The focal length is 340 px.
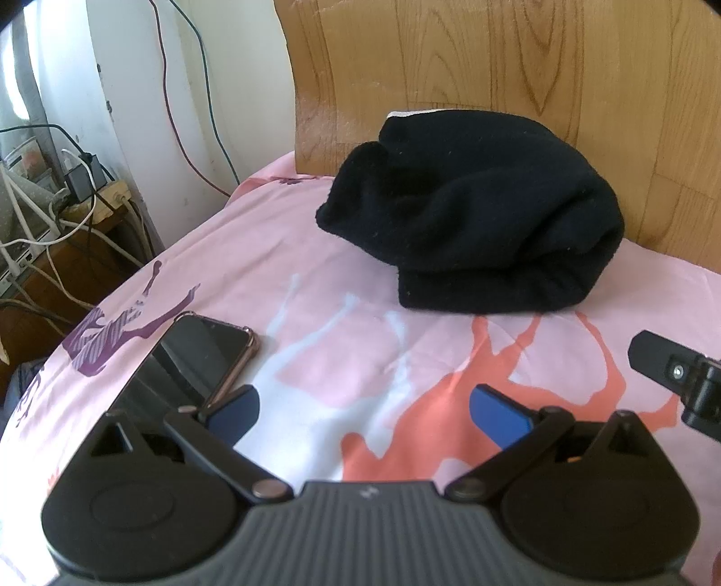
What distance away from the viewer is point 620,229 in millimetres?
155

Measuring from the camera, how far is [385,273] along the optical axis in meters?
0.25

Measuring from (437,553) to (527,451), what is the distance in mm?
41

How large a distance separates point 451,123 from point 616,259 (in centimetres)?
19.1

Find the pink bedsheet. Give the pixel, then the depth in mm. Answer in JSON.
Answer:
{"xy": [342, 315], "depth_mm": 225}

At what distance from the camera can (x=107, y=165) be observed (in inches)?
14.17

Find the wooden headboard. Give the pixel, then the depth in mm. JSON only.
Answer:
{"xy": [517, 62], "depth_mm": 219}

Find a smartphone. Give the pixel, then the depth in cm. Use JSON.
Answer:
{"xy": [189, 365], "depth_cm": 19.6}

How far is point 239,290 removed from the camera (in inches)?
9.92

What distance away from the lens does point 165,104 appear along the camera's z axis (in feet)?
1.20

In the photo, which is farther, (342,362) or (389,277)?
(389,277)

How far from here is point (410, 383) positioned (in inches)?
7.24

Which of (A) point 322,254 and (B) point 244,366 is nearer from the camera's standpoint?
(B) point 244,366

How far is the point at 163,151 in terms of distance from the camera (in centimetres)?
40.0

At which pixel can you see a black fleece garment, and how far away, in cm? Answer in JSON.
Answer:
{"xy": [477, 216], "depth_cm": 17.2}

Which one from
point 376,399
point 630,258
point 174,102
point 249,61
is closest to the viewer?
point 376,399

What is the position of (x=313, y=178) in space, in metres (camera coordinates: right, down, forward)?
(-0.071, -0.162, 0.385)

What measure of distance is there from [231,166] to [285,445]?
45.7cm

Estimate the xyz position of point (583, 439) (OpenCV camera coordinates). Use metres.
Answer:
(0.063, 0.038, 0.081)

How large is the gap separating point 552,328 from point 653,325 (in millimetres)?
96

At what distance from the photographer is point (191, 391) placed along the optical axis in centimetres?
18.2
